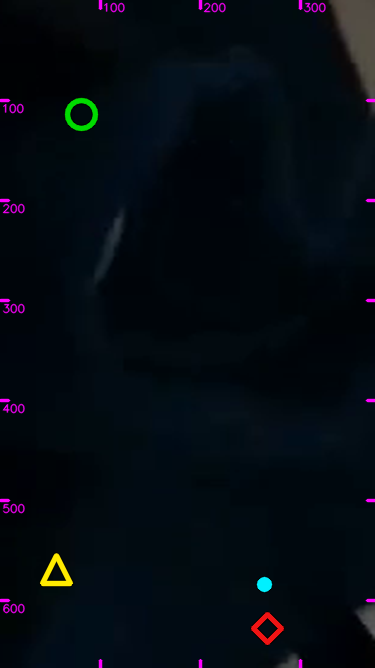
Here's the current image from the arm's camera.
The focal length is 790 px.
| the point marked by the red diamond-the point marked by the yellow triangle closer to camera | the point marked by the yellow triangle |
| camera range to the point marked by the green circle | 3.7 in |
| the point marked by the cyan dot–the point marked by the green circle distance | 5.0 in |
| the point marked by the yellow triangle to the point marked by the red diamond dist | 4.6 in |
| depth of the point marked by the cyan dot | 7.3 in |
